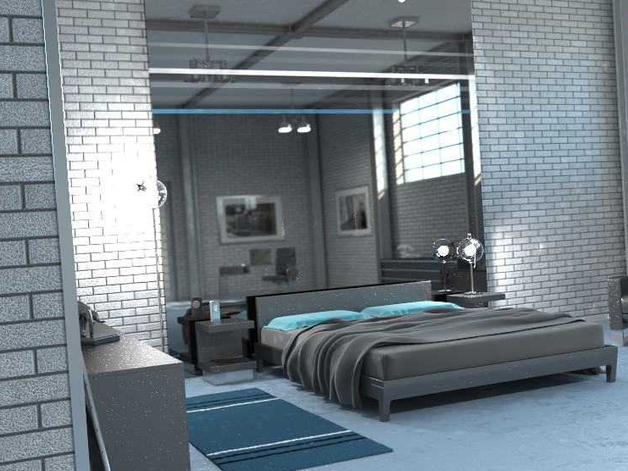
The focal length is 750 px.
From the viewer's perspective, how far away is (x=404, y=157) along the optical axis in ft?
24.7

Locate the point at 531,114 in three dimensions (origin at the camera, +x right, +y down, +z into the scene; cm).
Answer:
(236, -131, 839)

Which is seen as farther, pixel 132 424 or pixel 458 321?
pixel 458 321

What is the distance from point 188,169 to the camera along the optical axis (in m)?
6.57

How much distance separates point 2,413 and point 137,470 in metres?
1.31

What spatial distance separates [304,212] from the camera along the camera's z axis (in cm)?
704

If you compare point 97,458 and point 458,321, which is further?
point 458,321

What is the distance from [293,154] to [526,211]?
287 cm

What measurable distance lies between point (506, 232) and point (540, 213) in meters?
0.51

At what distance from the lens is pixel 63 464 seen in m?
1.94

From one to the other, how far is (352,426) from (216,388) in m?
1.75

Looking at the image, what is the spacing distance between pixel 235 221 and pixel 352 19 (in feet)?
7.52

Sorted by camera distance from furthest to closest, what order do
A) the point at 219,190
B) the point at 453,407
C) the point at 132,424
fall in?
1. the point at 219,190
2. the point at 453,407
3. the point at 132,424

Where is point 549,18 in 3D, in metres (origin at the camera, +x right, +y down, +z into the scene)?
(2.59, -2.39, 8.53)

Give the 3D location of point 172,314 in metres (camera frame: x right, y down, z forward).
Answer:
(-1.23, 0.69, 6.47)

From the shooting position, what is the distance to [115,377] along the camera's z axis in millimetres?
3047

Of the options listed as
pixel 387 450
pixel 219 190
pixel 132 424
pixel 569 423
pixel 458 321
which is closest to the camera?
pixel 132 424

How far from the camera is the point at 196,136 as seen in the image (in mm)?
6612

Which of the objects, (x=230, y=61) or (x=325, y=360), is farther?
(x=230, y=61)

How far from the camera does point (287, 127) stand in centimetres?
699

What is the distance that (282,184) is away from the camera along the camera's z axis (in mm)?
6951

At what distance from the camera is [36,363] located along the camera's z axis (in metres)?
1.91

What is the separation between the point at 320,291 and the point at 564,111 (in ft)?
12.1
